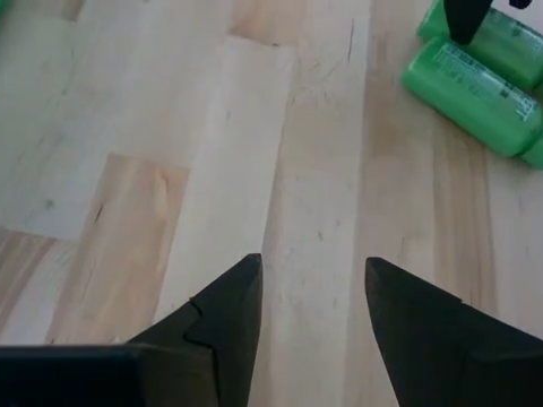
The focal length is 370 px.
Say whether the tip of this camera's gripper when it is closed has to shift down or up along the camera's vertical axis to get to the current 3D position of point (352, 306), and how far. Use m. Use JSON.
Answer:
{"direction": "down", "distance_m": 0.031}

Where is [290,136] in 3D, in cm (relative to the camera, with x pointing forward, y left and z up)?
(20.9, -1.1, 3.8)

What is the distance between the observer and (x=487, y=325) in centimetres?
6.4

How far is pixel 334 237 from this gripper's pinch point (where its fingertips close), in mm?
84

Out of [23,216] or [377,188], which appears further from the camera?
[377,188]

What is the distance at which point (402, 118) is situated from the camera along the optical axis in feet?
0.728

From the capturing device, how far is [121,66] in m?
0.211

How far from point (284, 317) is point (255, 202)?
0.195ft

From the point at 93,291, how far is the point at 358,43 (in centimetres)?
21.2

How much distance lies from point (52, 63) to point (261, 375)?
0.655 ft

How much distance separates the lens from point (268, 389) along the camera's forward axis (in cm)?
16.2

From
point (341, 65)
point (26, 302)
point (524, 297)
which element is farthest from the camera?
point (341, 65)

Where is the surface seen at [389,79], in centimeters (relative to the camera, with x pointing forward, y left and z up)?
(23.1, -7.5, 7.9)

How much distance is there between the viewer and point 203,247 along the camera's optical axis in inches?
7.13

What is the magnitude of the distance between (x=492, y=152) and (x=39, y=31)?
277 mm

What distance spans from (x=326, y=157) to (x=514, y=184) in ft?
0.379

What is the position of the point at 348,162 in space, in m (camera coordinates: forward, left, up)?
(0.207, -0.044, 0.023)

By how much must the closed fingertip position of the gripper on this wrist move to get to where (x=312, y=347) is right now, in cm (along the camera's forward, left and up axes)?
(6.2, -0.6, -4.8)

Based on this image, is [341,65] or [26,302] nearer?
[26,302]

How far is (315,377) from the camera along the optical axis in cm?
16.6

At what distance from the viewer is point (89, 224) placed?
17.8 centimetres

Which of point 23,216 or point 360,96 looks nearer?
point 23,216

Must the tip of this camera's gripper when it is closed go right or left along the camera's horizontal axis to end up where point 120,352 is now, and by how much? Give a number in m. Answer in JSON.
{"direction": "left", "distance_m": 0.028}

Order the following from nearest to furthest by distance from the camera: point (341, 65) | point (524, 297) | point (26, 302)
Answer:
point (26, 302), point (524, 297), point (341, 65)

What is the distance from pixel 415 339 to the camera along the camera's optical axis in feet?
0.243

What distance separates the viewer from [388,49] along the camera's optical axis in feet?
0.786

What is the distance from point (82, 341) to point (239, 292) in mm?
118
